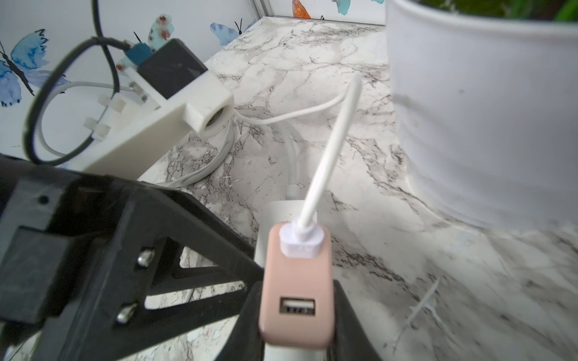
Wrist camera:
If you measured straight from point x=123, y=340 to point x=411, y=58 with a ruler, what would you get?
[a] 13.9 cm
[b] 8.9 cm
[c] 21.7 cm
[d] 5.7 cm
a
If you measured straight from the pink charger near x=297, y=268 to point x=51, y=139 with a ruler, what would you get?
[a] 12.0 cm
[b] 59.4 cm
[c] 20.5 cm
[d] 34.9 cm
b
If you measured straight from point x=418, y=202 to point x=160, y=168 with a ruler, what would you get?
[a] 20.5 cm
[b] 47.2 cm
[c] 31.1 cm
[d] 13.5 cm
c
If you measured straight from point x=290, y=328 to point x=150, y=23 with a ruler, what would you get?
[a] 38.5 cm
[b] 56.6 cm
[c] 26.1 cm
b
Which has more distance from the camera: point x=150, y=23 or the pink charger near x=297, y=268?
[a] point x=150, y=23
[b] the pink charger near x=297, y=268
a
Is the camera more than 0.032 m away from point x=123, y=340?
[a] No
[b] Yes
b
